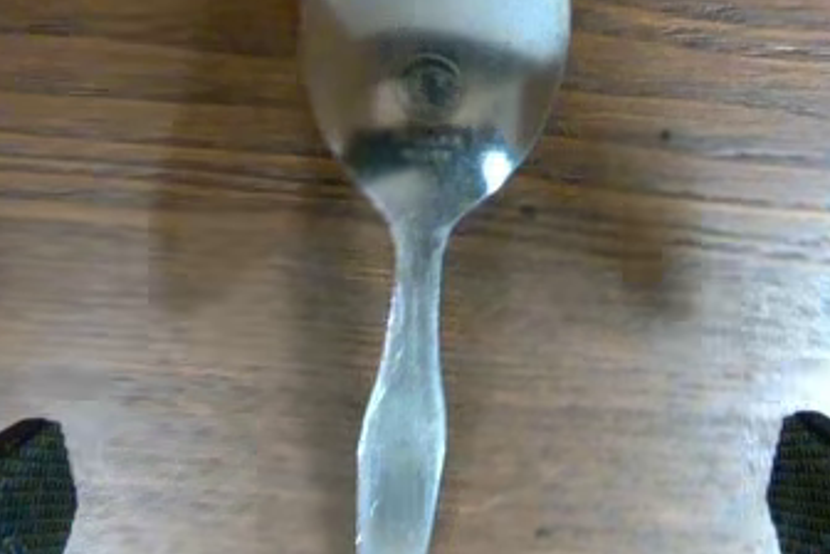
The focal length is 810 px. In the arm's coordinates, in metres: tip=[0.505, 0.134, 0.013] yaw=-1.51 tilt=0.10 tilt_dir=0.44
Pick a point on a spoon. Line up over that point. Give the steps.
Spoon: pixel (433, 33)
Going straight down, the gripper lands at: (424, 412)
Offset right in the picture ≈ 0.000 m
Offset up in the picture ≈ 0.049 m
Picture right, in the arm's axes = (cos(yaw), sin(yaw)) = (cos(-1.51), sin(-1.51)) = (0.061, -0.998)
Picture up, in the arm's axes = (-sin(yaw), cos(yaw)) = (0.998, 0.061)
Move = offset right × picture right + offset up × picture up = 0.000 × (0.061, -0.998) + 0.049 × (0.998, 0.061) = (0.049, 0.003) m
Goal = tip + move = (0.505, 0.134) + (0.049, 0.003) = (0.554, 0.137) m
Distance to move = √(0.049² + 0.003²) = 0.049 m
Already lined up (within 0.02 m)? 0.049 ≥ 0.02, so no
